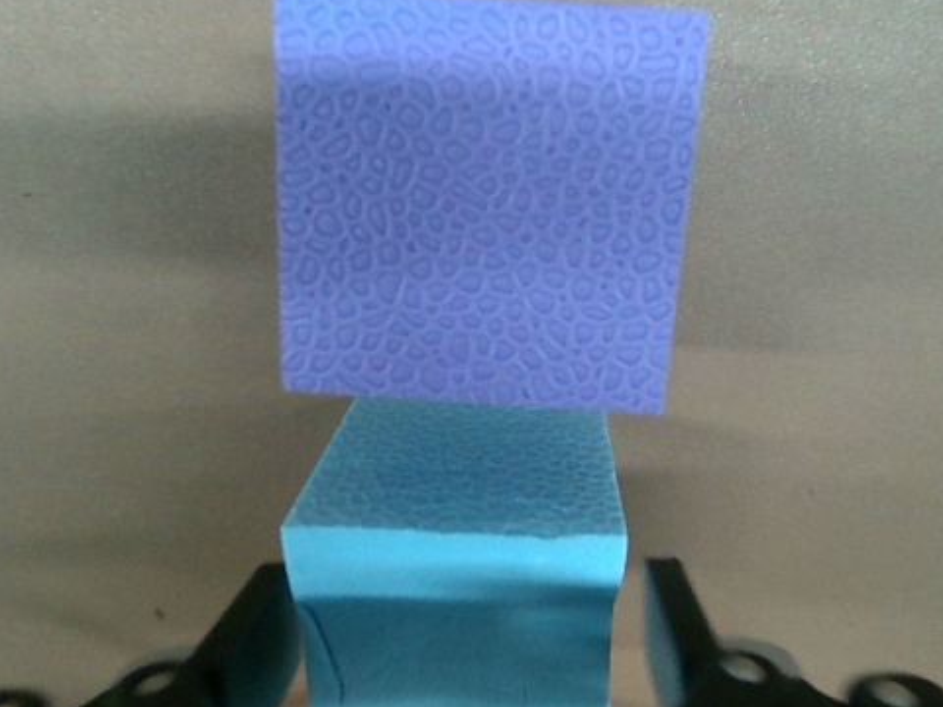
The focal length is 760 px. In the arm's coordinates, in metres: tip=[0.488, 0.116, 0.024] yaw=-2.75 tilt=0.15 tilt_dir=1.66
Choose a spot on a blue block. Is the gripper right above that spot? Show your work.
Blue block: pixel (460, 605)
Going straight down, the gripper lands at: (473, 599)
Gap right in the image ≈ 0.003 m
Gap up in the image ≈ 0.027 m
Image right, in the arm's axes = (cos(yaw), sin(yaw)) = (cos(-2.75), sin(-2.75)) = (-0.924, -0.382)
Image up, in the arm's axes = (-sin(yaw), cos(yaw)) = (0.382, -0.924)
Move = gap right × image right + gap up × image up = 0.003 × (-0.924, -0.382) + 0.027 × (0.382, -0.924) = (0.008, -0.026) m
Target = tip + move = (0.488, 0.116) + (0.008, -0.026) = (0.496, 0.090) m
Distance to move = √(0.008² + (-0.026)²) = 0.027 m
Lined up (within 0.02 m)? 0.027 ≥ 0.02, so no
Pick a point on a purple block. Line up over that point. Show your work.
Purple block: pixel (486, 199)
Going straight down, the gripper lands at: (473, 599)
Gap right in the image ≈ 0.008 m
Gap up in the image ≈ 0.090 m
Image right, in the arm's axes = (cos(yaw), sin(yaw)) = (cos(-2.75), sin(-2.75)) = (-0.924, -0.382)
Image up, in the arm's axes = (-sin(yaw), cos(yaw)) = (0.382, -0.924)
Move = gap right × image right + gap up × image up = 0.008 × (-0.924, -0.382) + 0.090 × (0.382, -0.924) = (0.027, -0.086) m
Target = tip + move = (0.488, 0.116) + (0.027, -0.086) = (0.515, 0.030) m
Distance to move = √(0.027² + (-0.086)²) = 0.090 m
Already lined up (within 0.02 m)? 0.090 ≥ 0.02, so no
